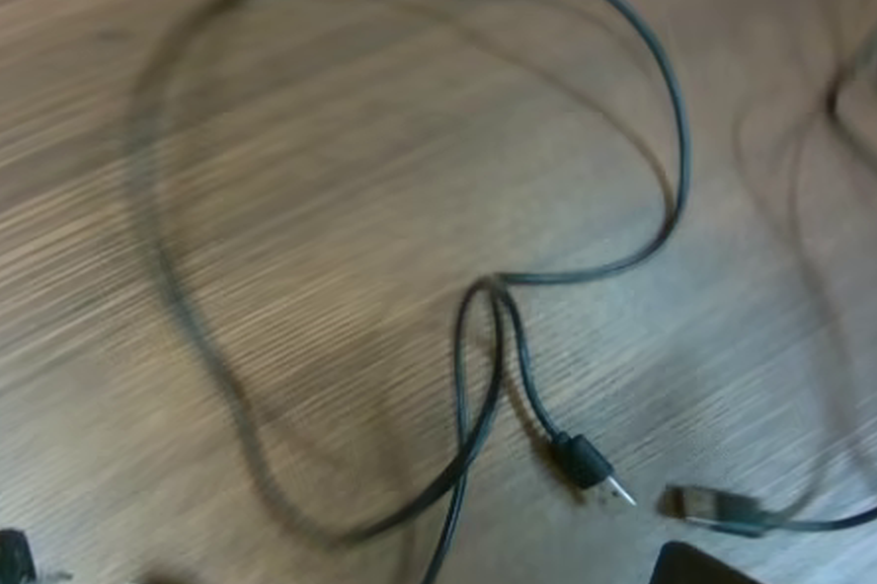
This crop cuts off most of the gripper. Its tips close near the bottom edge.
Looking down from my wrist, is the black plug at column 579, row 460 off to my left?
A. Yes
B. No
B

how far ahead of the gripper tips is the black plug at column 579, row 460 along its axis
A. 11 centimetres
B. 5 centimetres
A

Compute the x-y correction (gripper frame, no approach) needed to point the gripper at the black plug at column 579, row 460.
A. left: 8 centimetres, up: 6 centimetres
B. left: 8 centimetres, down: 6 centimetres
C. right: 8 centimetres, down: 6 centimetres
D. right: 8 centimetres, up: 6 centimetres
C

